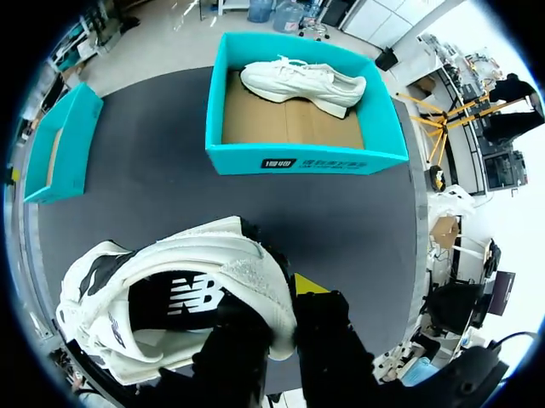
Q: Which of the two, the spot at 245,263 or the spot at 392,235, is further from the camera? Reply in plain English.
A: I think the spot at 392,235.
Q: From where the camera stands, is the spot at 289,245 or the spot at 415,272 closer? Reply in plain English.
A: The spot at 289,245 is closer.
Q: Is the spot at 226,138 in excess of 30 in from the lens? (yes/no)
A: No.
Q: Estimate how far from the lens the spot at 419,146 is. [inches] Reply in plain English.
A: Looks like 61.1 in.
Q: Would the spot at 415,142 be more than 10 in from the camera in this shot? (yes/no)
A: Yes.
